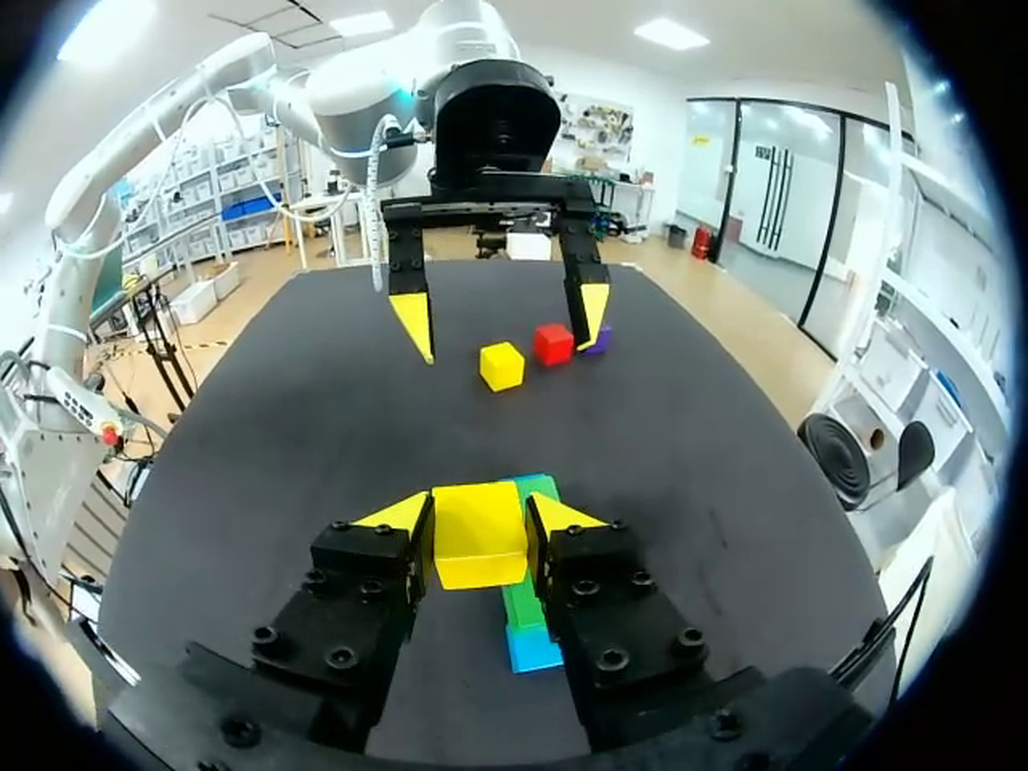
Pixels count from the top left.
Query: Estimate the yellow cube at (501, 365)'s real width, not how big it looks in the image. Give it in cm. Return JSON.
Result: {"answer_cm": 4.0}
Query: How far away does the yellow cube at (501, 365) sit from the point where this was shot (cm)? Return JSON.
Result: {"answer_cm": 30.3}
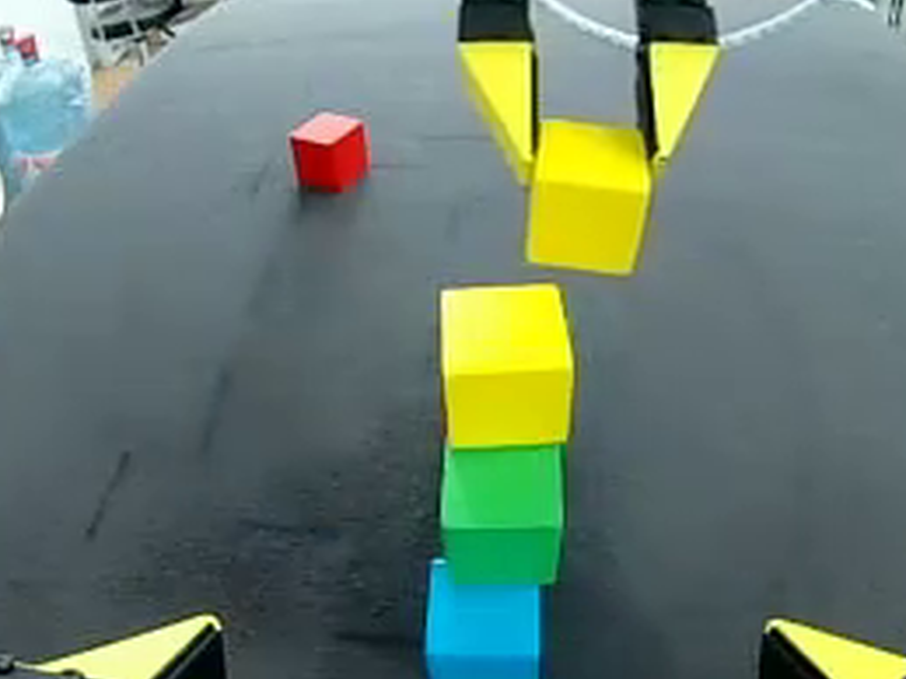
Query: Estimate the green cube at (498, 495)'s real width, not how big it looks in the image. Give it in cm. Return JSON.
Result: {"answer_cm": 3.0}
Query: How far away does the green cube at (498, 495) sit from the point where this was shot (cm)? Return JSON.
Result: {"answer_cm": 18.5}
